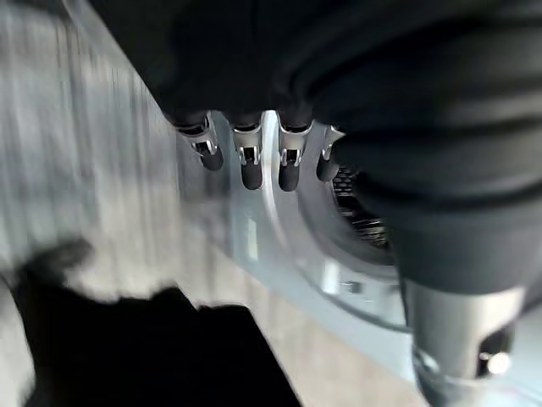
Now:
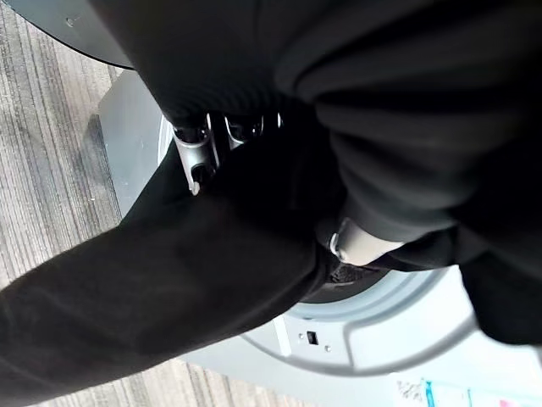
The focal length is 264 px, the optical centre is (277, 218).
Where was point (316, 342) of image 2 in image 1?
[359, 292]
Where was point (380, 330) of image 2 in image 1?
hidden
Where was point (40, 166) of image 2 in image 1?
hidden
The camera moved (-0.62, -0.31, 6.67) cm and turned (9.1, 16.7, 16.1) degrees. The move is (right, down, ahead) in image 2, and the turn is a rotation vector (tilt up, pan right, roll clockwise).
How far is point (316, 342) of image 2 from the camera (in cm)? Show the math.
Match in image 1: (359, 292)
Lens distortion: small
Without the rotation = (359, 292) rotated by (-9.1, -16.7, -16.1) degrees = (305, 318)
Parallax in y = 318 − 342 = -24 px
Pixels from centre = 318 − 218 = 100 px
Depth = (focal length × move down − pixels from centre × move ahead) ÷ parallax = (264 × (-0.31) − 100 × 6.67) ÷ (-24) = (-81.84 − 667) ÷ (-24) = -748.84 ÷ (-24) = 31.2 cm
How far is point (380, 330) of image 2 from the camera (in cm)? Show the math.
Match in image 1: hidden, so can't triangulate
Depth ≈ 26.7 cm
